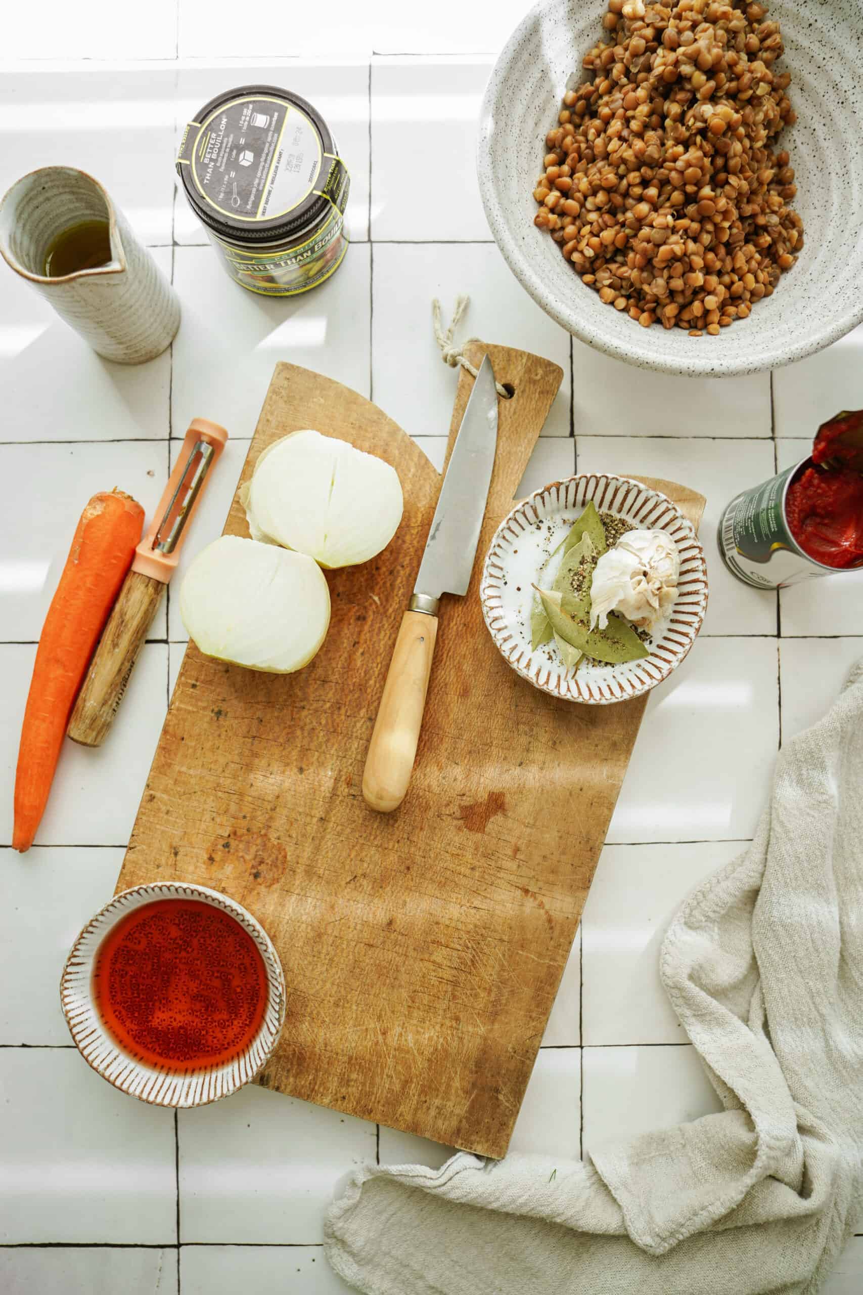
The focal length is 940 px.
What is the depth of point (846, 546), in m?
0.43
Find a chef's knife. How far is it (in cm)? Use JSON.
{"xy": [428, 592], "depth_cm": 45.2}
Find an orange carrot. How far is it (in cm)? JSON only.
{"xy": [72, 645], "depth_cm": 47.2}
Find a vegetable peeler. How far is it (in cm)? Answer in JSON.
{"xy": [145, 587], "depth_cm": 47.3}
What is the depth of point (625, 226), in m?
0.42
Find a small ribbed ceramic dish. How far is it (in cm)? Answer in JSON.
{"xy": [532, 553], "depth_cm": 46.2}
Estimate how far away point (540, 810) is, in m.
0.46
